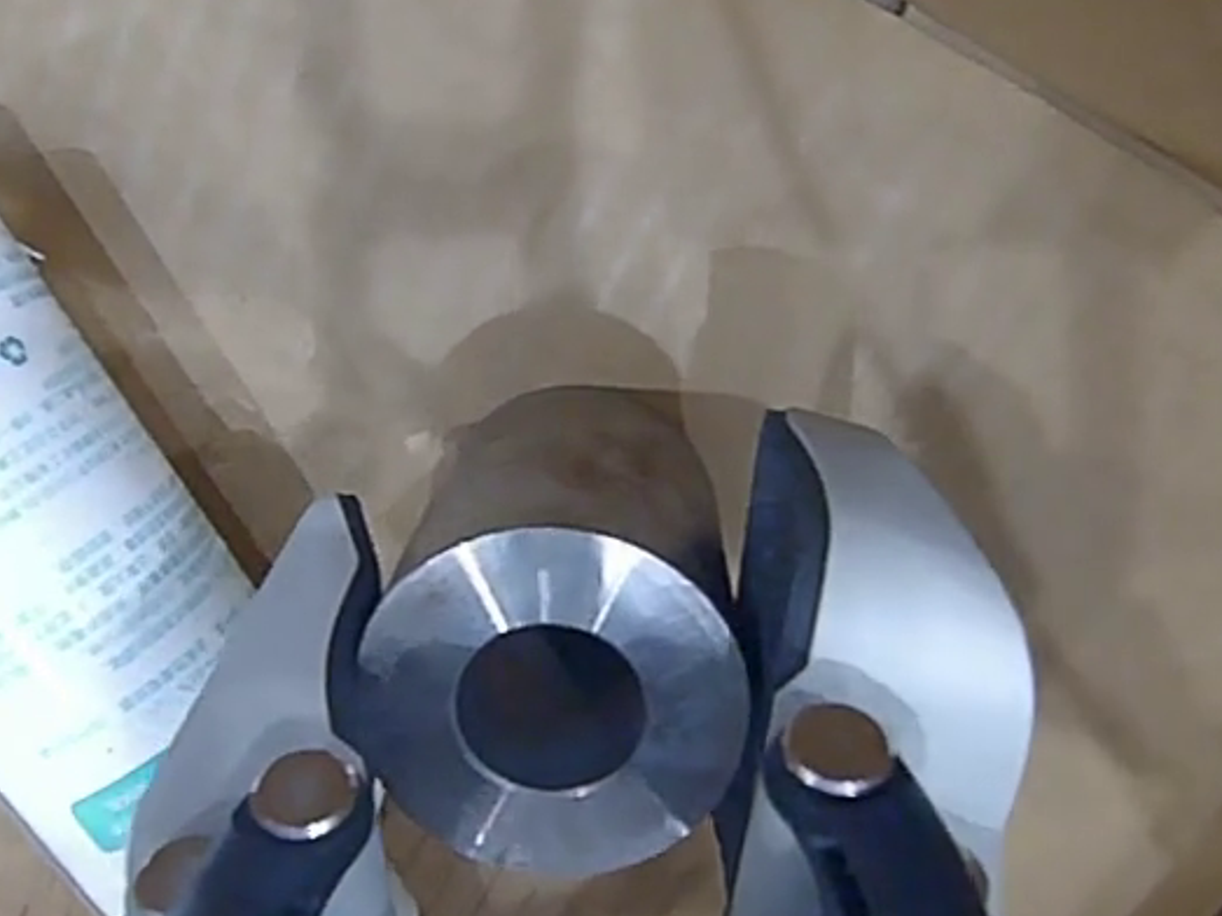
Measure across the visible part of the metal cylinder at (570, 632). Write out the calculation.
True span ≈ 3.3 cm
Edges: (365, 632), (734, 632)
Apparent span = 734 − 365 = 369 px
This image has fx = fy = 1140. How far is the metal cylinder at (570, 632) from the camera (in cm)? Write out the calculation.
Distance from the camera = focal length × true span / apparent span = 1140 × 3.3 / 369 = 10.2 cm
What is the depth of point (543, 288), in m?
0.145
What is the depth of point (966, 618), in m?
0.095
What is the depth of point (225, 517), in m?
0.156
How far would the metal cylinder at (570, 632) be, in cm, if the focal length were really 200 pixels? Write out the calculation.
Distance from the camera = focal length × true span / apparent span = 200 × 3.3 / 369 = 1.8 cm
